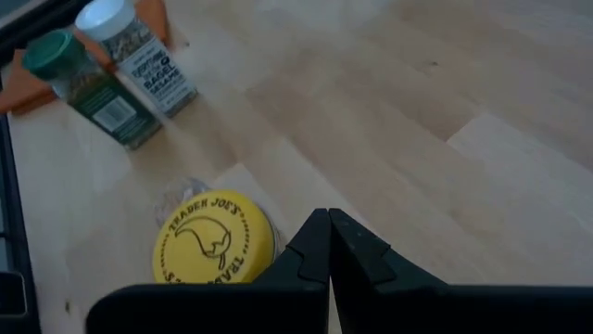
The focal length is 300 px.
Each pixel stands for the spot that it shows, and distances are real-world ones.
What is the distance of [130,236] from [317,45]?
0.854ft

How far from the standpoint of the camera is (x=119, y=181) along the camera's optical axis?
293mm

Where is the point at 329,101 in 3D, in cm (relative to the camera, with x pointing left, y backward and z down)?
(-3.0, -28.2, -6.3)

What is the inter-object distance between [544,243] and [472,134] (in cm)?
8.9

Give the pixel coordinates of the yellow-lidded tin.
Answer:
(214, 238)

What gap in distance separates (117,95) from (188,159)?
3.23 inches

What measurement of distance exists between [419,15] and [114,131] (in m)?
0.323

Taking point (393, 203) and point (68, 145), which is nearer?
point (393, 203)

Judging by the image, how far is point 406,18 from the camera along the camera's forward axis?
0.309 metres

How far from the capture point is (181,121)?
0.314m

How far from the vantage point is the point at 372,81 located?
0.923 ft

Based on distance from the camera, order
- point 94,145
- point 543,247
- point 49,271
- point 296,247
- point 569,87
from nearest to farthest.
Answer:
point 296,247, point 543,247, point 569,87, point 49,271, point 94,145

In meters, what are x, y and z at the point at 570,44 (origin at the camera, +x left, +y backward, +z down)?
(-0.229, -0.250, -0.105)

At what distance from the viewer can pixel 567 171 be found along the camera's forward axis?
20.5 cm

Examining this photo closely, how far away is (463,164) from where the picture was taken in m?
0.224

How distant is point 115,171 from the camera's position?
30.0 cm

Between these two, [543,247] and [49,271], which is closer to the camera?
[543,247]

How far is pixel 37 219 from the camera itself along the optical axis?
0.294 metres
